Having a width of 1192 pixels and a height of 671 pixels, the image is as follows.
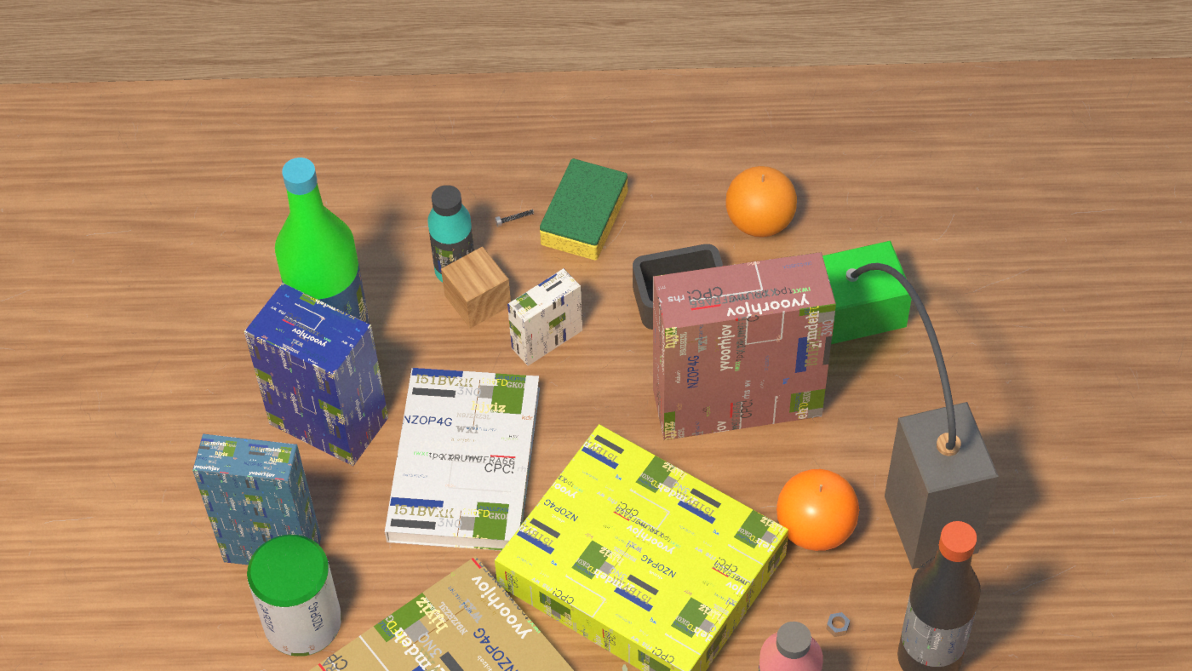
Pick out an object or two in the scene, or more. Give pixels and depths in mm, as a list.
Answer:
- bottle [942, 605]: 1903 mm
- can [295, 594]: 1968 mm

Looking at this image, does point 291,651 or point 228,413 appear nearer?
point 291,651

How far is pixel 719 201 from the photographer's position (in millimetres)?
2345

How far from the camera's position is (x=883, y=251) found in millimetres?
2224

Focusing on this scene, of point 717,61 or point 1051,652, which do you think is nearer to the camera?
point 1051,652

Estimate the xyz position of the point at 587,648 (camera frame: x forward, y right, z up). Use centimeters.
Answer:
(205.4, -0.8, -29.4)

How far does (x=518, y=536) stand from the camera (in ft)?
6.764

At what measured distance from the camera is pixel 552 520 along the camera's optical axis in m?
2.071

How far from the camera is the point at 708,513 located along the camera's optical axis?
6.797 ft

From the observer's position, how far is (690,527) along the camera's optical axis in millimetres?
2064

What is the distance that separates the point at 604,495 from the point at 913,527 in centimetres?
29.3

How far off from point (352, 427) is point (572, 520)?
237 millimetres

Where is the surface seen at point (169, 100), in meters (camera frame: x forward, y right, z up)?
(2.439, -0.475, 0.262)

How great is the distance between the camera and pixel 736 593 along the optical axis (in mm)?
2024

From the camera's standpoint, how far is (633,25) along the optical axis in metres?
3.421

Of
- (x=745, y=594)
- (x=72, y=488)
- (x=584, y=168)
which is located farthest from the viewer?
(x=584, y=168)

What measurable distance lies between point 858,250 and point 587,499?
15.46 inches

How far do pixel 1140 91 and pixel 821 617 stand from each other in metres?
0.750
